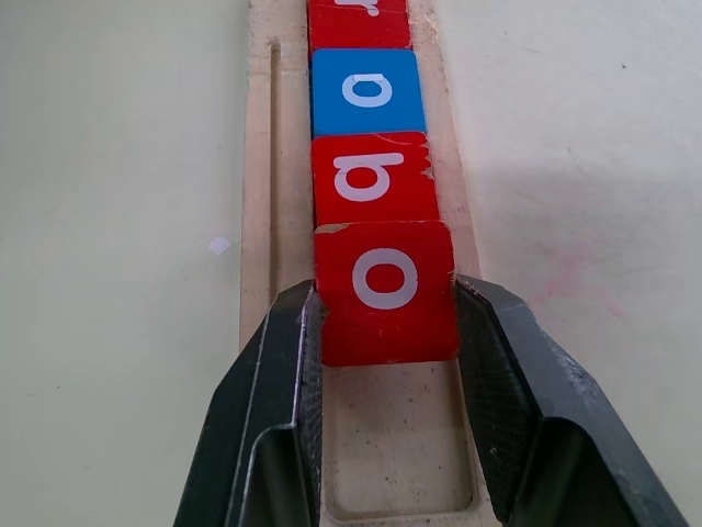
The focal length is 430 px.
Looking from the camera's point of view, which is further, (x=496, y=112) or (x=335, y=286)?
(x=496, y=112)

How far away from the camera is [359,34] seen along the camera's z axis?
0.430 feet

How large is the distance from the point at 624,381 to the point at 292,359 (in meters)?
0.085

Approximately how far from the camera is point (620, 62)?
0.479 feet

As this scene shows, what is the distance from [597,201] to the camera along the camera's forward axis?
12.4 centimetres

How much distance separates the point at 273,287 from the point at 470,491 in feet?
0.205

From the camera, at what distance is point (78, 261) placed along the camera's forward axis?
11.0 cm

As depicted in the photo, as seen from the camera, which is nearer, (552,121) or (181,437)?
(181,437)

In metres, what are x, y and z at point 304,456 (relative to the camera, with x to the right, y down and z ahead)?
(-0.006, 0.028, 0.061)

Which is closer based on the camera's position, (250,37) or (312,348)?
(312,348)

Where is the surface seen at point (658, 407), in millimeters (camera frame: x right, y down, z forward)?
(74, 34, 101)

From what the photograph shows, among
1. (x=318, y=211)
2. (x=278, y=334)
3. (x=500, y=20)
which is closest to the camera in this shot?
(x=278, y=334)

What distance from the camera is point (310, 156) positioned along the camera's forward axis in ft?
0.387

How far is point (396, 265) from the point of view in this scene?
0.310 feet

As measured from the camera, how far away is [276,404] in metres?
0.060

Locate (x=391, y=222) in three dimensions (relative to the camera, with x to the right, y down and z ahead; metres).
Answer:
(0.010, -0.009, 0.096)

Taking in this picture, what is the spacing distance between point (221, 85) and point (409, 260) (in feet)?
0.274

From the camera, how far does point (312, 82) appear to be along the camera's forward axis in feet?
0.408

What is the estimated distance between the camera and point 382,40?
0.130m

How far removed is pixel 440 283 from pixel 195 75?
0.099 m

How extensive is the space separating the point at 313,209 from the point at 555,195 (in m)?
0.070

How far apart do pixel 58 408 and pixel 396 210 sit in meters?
0.091

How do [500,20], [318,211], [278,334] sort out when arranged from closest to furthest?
1. [278,334]
2. [318,211]
3. [500,20]
